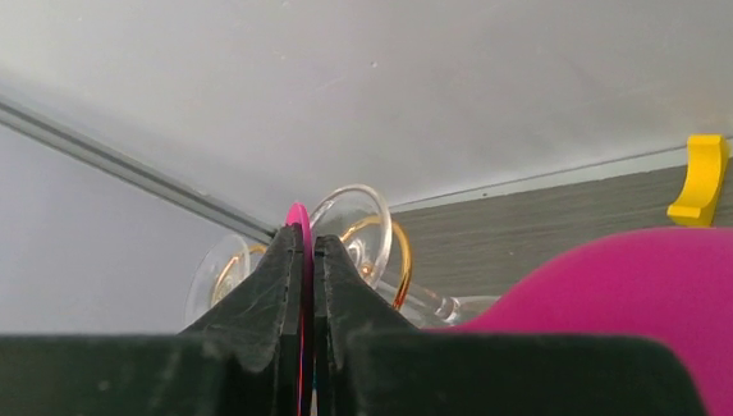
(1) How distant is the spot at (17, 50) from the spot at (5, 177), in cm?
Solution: around 20.7 cm
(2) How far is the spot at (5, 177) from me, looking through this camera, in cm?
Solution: around 70.7 cm
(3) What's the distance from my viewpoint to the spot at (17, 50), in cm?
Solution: around 58.3 cm
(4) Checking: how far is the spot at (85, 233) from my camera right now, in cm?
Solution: around 77.5 cm
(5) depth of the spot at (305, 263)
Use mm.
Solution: around 118 mm
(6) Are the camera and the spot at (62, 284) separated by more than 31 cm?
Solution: yes
